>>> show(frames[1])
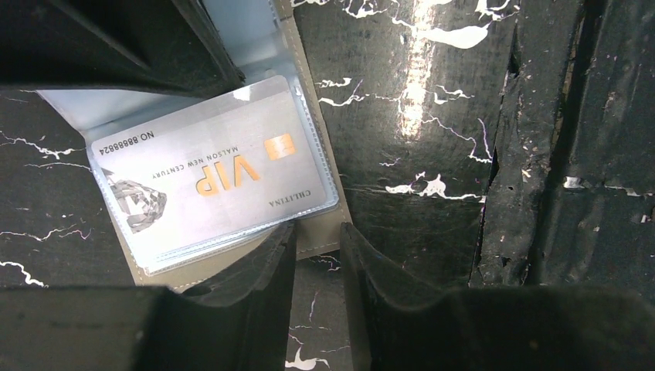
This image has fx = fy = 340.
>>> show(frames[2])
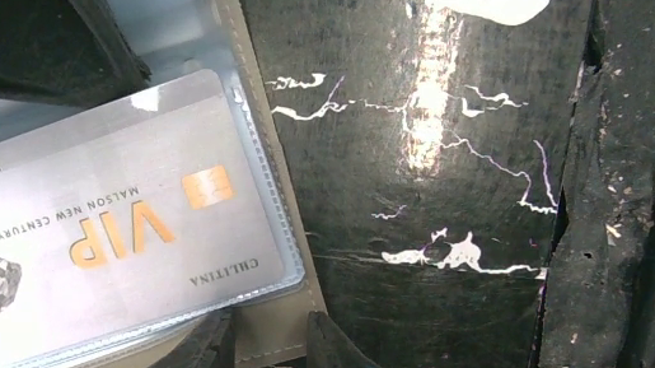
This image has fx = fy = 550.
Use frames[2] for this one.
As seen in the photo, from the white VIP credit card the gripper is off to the right.
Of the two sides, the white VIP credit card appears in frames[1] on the left.
